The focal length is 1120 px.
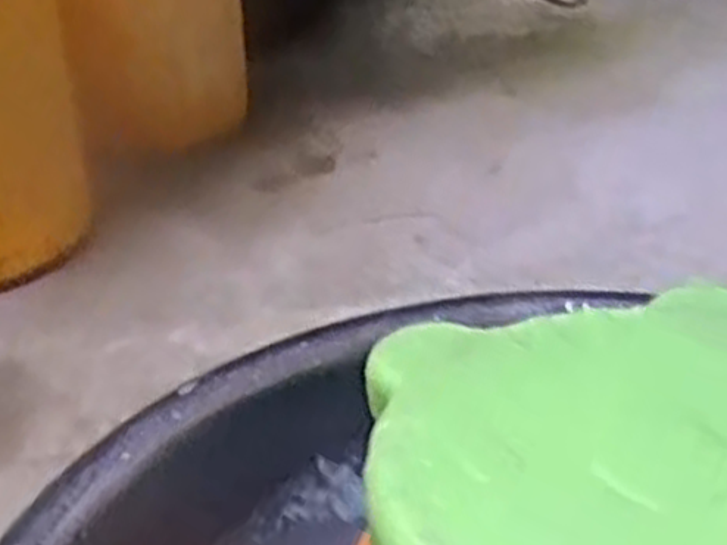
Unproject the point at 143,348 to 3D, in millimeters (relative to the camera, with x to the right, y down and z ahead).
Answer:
(-202, 69, 1031)

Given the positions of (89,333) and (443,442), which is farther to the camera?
(89,333)

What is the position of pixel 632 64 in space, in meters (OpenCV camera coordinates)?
(0.385, -0.299, 1.605)

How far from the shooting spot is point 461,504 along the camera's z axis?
1.366 ft

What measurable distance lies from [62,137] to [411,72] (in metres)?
0.747

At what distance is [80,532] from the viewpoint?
0.543 meters

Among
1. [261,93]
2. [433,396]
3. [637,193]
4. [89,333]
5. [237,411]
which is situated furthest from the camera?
[261,93]

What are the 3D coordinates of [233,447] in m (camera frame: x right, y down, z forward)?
(-0.072, 0.097, 0.628)

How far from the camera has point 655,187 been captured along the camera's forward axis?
3.965 ft

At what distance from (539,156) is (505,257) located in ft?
0.444

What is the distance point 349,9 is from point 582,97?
0.423 metres

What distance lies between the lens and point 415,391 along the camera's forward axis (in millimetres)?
480

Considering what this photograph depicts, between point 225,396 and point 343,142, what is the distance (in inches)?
30.30

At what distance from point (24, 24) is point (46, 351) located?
30.6cm

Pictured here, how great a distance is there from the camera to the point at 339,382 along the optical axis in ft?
2.166

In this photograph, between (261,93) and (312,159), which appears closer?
(312,159)

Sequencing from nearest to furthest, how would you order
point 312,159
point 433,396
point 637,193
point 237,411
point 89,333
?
point 433,396 → point 237,411 → point 89,333 → point 637,193 → point 312,159

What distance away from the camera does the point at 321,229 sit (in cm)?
121.0

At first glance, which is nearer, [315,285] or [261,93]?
[315,285]

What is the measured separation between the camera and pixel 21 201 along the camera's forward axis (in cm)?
110.1

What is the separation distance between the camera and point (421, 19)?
1.900 metres

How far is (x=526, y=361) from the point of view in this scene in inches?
19.18

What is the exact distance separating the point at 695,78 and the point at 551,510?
4.221 feet
